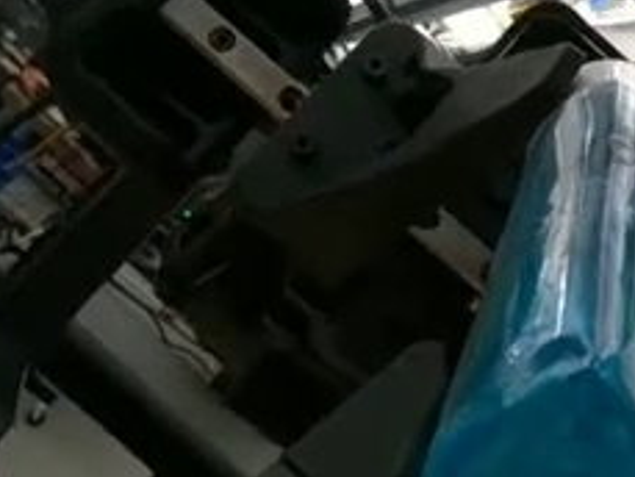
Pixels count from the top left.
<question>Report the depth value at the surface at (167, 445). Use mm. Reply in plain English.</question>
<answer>It's roughly 946mm from the lens.</answer>
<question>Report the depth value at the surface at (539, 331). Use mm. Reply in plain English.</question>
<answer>It's roughly 85mm from the lens.</answer>
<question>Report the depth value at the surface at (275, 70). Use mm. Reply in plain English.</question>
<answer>It's roughly 201mm from the lens.</answer>
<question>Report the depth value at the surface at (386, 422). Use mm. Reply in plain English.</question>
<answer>It's roughly 85mm from the lens.</answer>
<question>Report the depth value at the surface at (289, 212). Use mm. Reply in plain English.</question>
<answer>It's roughly 178mm from the lens.</answer>
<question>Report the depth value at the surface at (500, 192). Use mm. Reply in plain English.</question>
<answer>It's roughly 208mm from the lens.</answer>
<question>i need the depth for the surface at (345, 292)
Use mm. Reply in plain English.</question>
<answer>Looks like 209mm.</answer>
